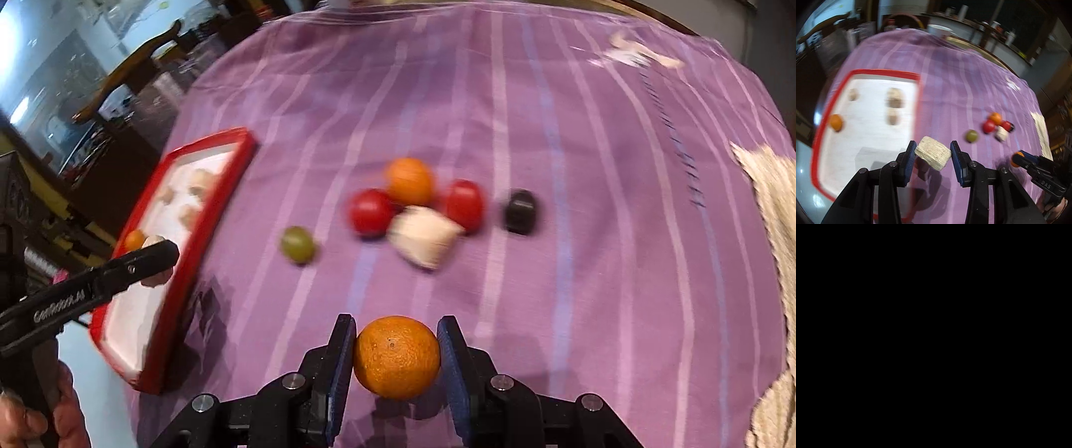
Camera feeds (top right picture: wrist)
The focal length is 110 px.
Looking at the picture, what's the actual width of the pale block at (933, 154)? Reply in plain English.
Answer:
The real-world width of the pale block at (933, 154) is close to 3.5 centimetres.
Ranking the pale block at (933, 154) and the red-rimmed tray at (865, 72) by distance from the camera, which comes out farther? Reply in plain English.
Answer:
As for the pale block at (933, 154) and the red-rimmed tray at (865, 72), the farther away is the red-rimmed tray.
